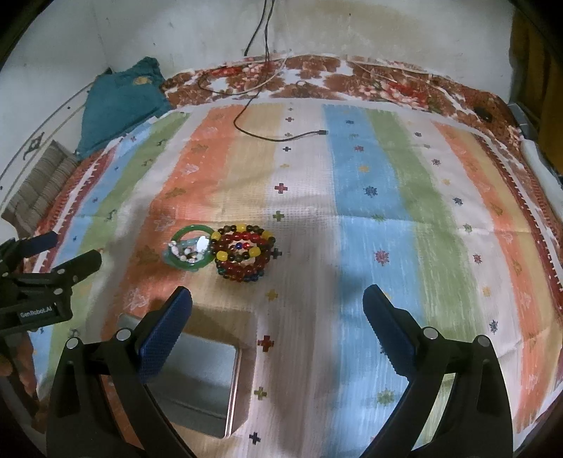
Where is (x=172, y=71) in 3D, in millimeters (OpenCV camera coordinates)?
(-517, -763, 733)

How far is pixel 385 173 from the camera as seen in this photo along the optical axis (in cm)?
34.2

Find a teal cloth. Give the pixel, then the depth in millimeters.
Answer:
[120, 102], 538 millimeters

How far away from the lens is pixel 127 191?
0.37 m

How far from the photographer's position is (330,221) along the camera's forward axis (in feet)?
0.94

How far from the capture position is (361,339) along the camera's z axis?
0.20 m

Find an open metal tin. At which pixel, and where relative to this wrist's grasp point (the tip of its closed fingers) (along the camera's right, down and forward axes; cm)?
[201,381], offset (-6.6, 8.5, 0.7)

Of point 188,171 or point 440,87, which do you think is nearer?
point 188,171

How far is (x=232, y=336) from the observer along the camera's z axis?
0.22 metres

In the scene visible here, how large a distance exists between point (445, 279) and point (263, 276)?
0.823 ft

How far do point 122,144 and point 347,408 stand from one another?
0.77m

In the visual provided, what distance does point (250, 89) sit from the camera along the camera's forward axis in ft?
1.93

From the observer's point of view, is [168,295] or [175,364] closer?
[175,364]

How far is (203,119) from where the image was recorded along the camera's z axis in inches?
19.77

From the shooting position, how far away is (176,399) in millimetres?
124

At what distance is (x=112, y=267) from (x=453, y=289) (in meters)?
0.52

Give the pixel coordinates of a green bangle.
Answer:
[190, 248]

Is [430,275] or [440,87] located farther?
[440,87]

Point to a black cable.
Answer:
(280,140)

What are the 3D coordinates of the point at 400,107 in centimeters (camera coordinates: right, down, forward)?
(36.5, -37.1, 50.6)

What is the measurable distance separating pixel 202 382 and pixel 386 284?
22.6cm
